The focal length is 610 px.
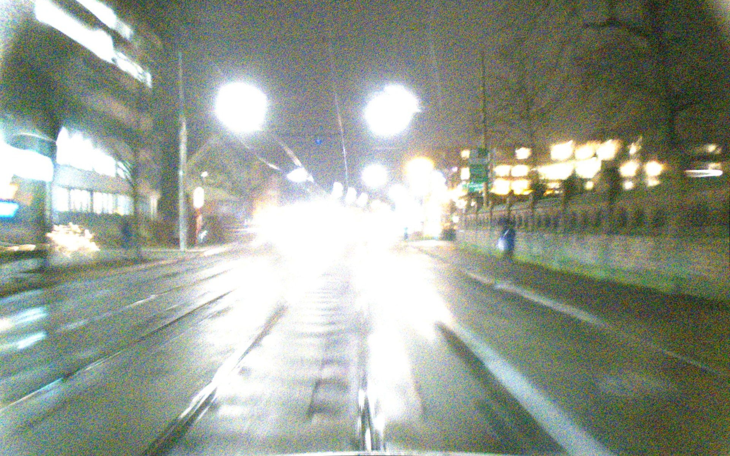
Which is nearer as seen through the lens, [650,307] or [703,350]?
[703,350]

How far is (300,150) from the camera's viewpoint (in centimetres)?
3517

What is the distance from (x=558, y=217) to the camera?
68.3ft

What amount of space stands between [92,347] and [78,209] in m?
35.4

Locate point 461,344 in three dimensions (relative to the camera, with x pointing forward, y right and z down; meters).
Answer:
(8.32, 1.23, 1.55)

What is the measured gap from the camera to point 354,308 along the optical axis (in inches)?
463

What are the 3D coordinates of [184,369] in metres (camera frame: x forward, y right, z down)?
(6.69, -2.04, 1.51)

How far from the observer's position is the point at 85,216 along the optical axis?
132 feet

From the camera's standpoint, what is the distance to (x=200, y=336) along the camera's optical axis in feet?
28.3

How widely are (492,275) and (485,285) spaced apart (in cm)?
171

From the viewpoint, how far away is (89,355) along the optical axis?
7.60 meters

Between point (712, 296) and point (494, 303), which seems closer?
point (712, 296)

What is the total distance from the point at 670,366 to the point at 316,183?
95.7 feet

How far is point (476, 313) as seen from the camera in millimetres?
11505

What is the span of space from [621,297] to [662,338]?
175 inches

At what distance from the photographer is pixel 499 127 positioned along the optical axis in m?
30.8

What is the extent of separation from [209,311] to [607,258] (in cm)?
1045

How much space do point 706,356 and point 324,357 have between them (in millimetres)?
4738

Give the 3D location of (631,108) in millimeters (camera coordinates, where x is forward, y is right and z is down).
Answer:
(25588, 10864, -4605)

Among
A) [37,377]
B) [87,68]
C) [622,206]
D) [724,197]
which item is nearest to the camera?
[37,377]

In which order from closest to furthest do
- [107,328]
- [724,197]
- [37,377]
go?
1. [37,377]
2. [107,328]
3. [724,197]

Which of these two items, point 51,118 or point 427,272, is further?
point 427,272

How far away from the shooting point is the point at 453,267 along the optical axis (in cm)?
2563
